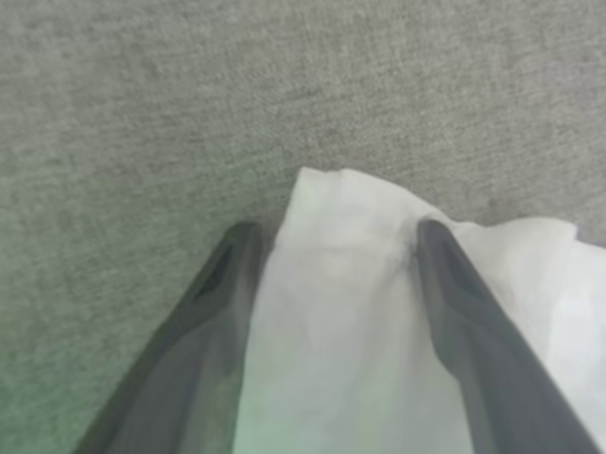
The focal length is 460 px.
**How far away from the viewer does point (558, 164) sit? Use mm. Reply in plain English.**
108 mm, roughly.

**Estimate the camera's range to point (251, 190). Use mm. Reply in plain English.**
98 mm from the camera.

**How far off is point (409, 164) from whoever took this picture? Use mm. Reply in plain English.**
I'd estimate 102 mm.

**How far is point (315, 70) away from point (308, 388)? Use mm. Reply in plain English.**
About 68 mm.

**Checking: how far is point (73, 149) from point (515, 5)? Use mm. Reply in plain English.**
roughly 101 mm

